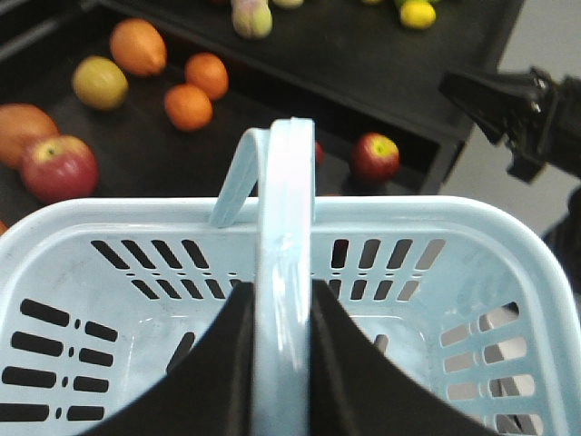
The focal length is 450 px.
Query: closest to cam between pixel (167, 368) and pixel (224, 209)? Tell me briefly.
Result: Pixel (224, 209), by the look of it.
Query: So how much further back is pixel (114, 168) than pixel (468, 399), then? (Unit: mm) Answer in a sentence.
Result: It's 423 mm deeper.
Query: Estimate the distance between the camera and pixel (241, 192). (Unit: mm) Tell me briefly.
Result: Roughly 200 mm from the viewpoint.
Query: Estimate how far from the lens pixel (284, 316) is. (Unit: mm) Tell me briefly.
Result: Estimated at 95 mm.
